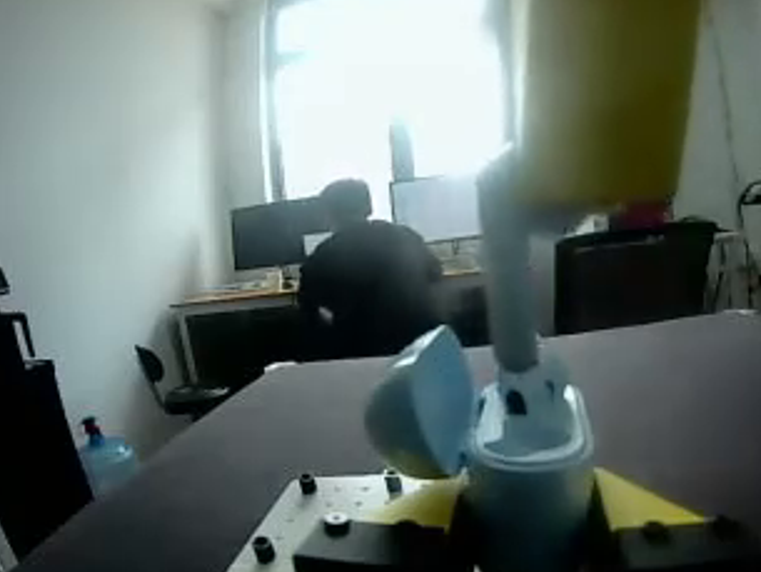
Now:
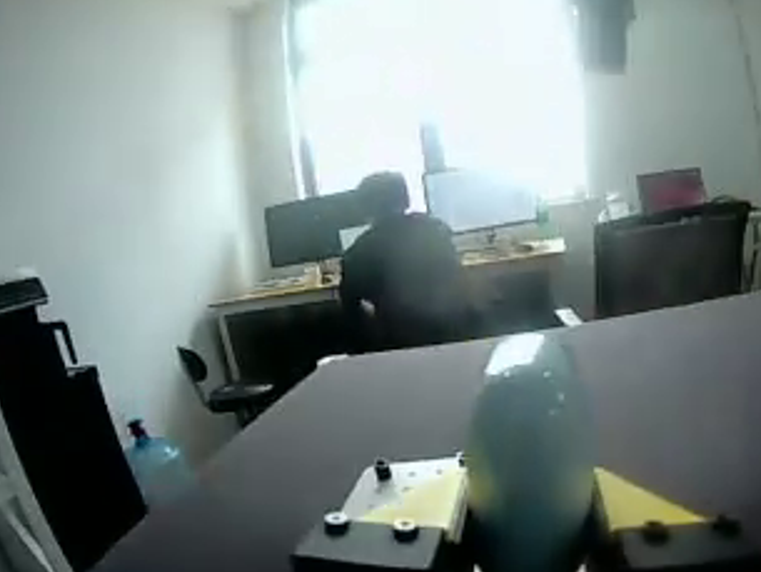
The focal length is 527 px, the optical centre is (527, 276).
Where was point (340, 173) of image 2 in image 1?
[305, 177]
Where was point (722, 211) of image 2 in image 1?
[688, 231]
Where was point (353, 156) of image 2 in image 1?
[319, 161]
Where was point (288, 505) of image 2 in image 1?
[218, 513]
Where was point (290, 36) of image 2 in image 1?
[268, 38]
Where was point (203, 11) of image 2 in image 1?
[182, 8]
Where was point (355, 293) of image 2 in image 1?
[314, 300]
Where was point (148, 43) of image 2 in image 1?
[124, 36]
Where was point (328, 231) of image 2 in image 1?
[292, 235]
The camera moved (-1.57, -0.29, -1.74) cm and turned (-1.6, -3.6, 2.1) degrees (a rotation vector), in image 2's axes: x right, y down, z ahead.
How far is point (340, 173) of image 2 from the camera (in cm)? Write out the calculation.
In image 1: (305, 177)
Lens distortion: too large to triangulate
Estimated depth ≈ 282.5 cm
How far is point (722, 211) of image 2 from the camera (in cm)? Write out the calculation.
In image 1: (688, 231)
Lens distortion: too large to triangulate
Estimated depth ≈ 129.9 cm
